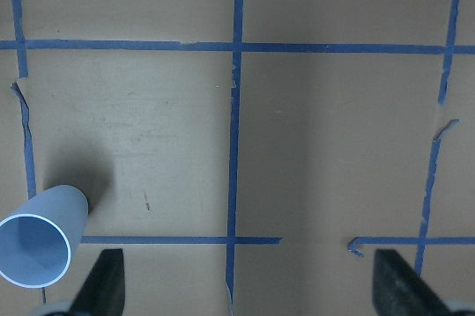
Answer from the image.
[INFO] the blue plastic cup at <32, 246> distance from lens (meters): 0.444
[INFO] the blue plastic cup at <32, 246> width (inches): 3.1
